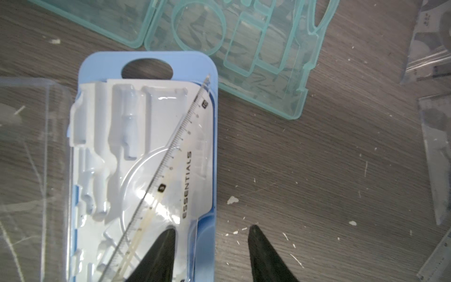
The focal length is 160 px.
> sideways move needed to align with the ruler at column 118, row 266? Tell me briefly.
Looks like 2.7in to the left.
